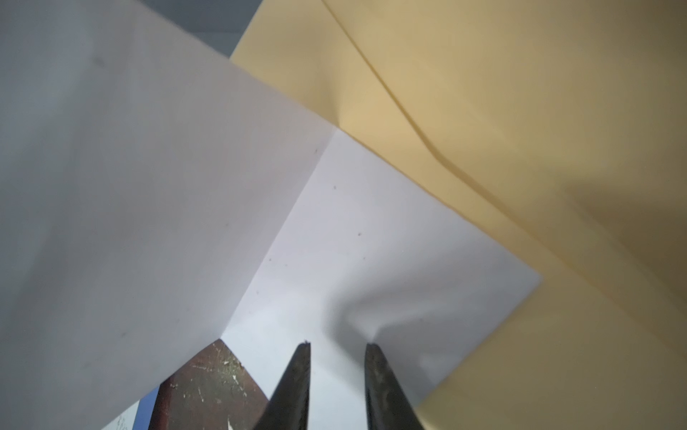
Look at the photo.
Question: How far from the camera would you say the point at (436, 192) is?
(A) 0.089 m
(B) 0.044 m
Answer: A

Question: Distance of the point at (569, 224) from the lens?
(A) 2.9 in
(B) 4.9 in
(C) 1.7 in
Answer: A

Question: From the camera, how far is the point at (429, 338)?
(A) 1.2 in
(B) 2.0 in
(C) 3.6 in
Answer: C

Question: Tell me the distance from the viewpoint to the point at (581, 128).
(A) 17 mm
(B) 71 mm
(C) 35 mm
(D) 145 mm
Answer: B

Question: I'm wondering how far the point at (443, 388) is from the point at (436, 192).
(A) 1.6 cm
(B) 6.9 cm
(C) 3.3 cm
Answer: B

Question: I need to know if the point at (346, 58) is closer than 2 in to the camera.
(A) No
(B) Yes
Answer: A

